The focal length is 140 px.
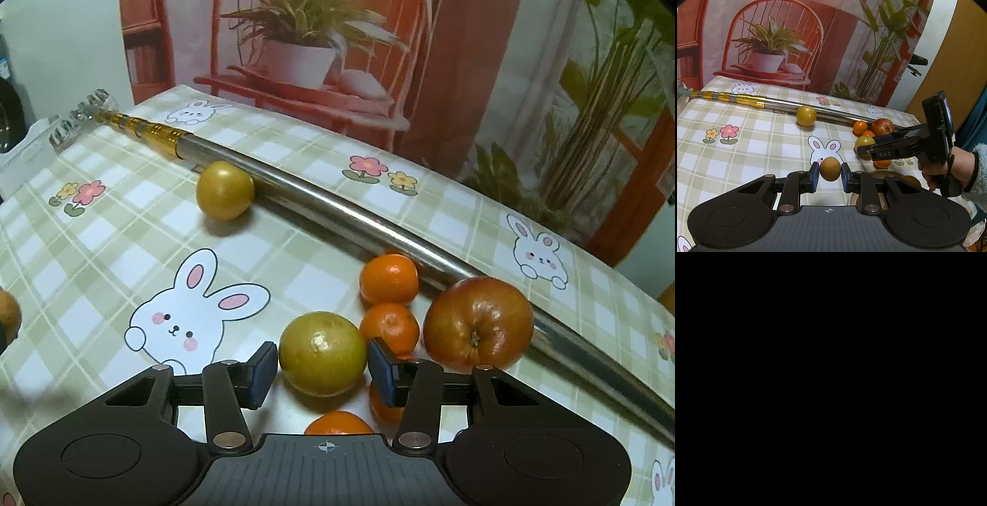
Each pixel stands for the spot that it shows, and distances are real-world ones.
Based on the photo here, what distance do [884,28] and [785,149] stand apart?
679 mm

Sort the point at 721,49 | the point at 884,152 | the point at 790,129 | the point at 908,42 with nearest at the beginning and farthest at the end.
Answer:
the point at 884,152
the point at 790,129
the point at 721,49
the point at 908,42

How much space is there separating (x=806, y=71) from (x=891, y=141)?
52.6 centimetres

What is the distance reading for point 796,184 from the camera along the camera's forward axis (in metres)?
0.086

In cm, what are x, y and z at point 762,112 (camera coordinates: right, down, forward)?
(-15.8, -4.1, 31.5)

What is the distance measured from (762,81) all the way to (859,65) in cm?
46.6

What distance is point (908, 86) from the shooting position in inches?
41.47

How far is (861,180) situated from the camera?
9.4 cm

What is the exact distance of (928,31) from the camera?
84.6 centimetres

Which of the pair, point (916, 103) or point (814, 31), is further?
point (916, 103)

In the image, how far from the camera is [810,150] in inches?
11.12

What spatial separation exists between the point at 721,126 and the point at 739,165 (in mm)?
109

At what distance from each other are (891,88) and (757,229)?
88.6cm

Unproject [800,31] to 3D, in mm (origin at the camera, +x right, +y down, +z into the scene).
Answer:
(-114, -400, 473)

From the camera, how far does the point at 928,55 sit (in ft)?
3.041

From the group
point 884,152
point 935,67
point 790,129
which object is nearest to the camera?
point 884,152

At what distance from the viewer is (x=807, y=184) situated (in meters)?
0.099

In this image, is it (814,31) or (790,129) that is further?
(814,31)

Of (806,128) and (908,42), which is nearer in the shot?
(806,128)

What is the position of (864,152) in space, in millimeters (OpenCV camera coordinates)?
(68, 42, 271)

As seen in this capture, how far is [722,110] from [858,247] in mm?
366

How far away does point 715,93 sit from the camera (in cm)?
28.1

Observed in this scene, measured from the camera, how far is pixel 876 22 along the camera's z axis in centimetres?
49.6
